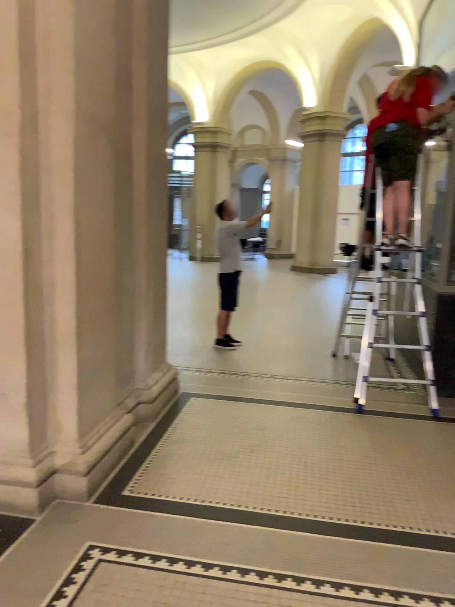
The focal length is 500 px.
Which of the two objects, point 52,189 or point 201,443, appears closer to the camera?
point 52,189

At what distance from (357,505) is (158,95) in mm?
3040

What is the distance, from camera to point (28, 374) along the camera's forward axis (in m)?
2.55

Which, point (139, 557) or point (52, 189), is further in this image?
point (52, 189)

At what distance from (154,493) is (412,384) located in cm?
241

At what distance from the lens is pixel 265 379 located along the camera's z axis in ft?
15.6

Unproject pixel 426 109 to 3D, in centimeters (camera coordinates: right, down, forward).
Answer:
(159, -155, 405)

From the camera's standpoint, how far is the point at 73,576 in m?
2.11

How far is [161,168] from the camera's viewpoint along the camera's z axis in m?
3.83

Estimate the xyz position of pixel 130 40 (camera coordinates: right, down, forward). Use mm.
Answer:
(-645, -1718, 3311)

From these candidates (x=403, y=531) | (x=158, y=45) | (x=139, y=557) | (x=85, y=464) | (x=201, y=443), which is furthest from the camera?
(x=158, y=45)

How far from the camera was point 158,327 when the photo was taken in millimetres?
4219

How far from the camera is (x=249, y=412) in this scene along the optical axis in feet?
13.1

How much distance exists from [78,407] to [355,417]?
220cm

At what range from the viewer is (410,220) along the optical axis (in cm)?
439

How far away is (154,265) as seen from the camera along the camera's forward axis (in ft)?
12.9

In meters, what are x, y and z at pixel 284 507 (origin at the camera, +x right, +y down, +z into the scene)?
(0.30, 1.09, 2.67)

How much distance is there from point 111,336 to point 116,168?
108 cm

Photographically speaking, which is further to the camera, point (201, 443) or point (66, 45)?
point (201, 443)

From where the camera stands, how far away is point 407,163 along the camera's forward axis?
166 inches

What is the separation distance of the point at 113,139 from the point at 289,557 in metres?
2.56

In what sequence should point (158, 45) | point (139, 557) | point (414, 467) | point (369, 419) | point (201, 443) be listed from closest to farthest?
point (139, 557) < point (414, 467) < point (201, 443) < point (158, 45) < point (369, 419)

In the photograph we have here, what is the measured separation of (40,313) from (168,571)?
137 centimetres
